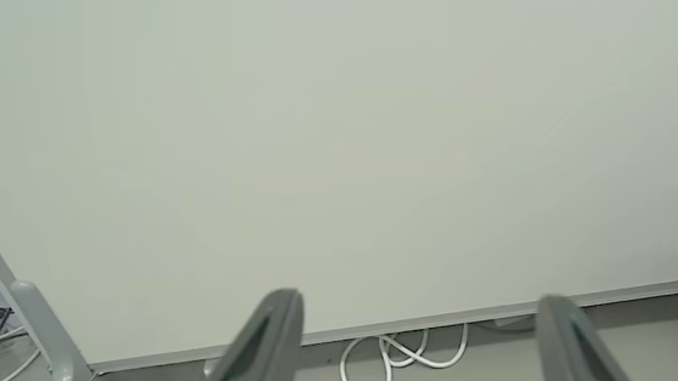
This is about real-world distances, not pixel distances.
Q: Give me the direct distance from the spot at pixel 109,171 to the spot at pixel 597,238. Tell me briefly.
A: ~24.9 inches
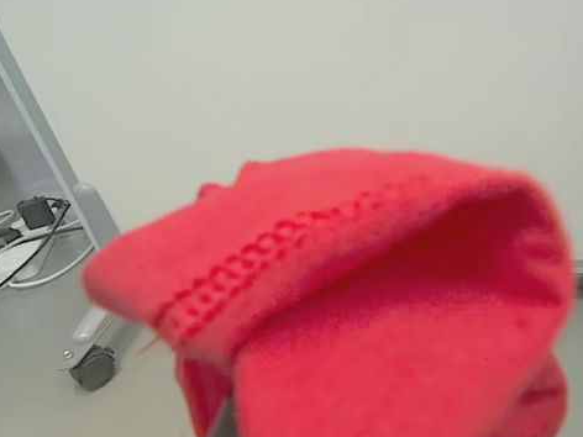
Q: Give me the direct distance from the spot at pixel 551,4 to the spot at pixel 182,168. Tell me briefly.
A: ~19.6 inches
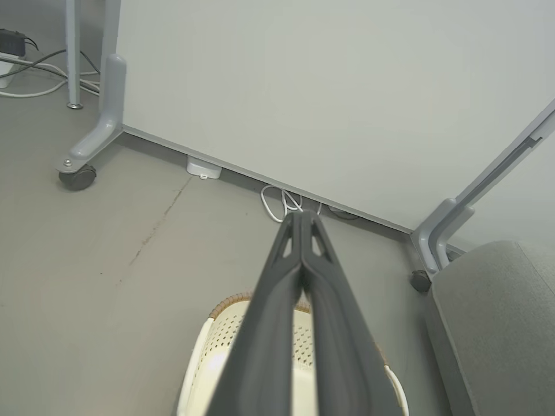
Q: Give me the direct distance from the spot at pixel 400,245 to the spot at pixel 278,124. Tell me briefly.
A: ~23.9 inches
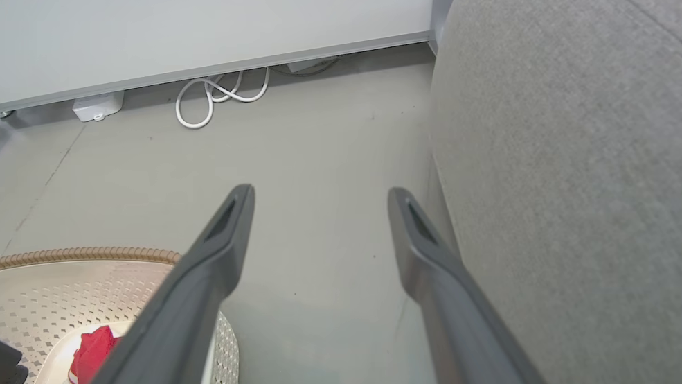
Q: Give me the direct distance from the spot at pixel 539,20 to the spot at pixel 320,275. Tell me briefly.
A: ~14.0 inches
